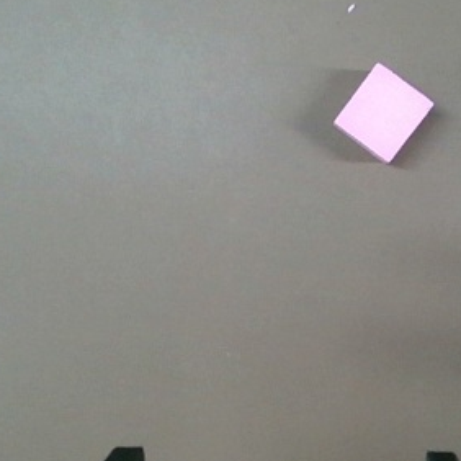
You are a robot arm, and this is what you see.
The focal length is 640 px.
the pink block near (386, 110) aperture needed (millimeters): 58
